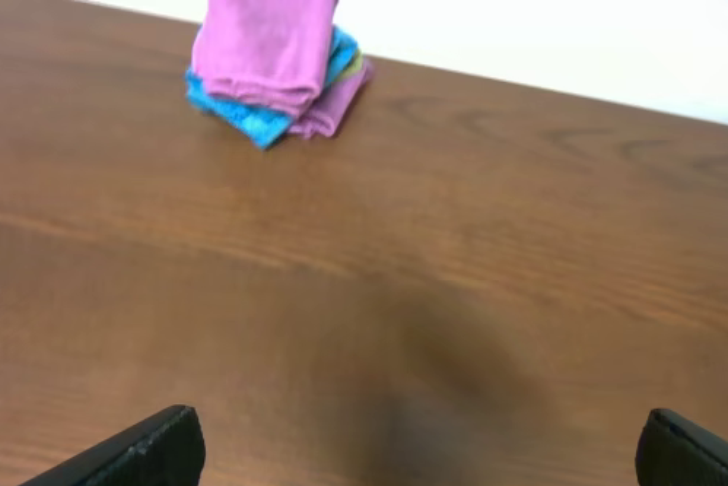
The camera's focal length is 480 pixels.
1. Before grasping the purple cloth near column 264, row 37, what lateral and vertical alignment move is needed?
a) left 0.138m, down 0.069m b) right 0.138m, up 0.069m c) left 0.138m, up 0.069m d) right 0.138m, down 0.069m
c) left 0.138m, up 0.069m
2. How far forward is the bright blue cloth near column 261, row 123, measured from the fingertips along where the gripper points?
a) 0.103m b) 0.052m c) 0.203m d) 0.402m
d) 0.402m
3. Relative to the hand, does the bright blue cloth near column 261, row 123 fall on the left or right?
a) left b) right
a) left
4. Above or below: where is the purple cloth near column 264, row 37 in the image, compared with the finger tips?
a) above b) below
a) above
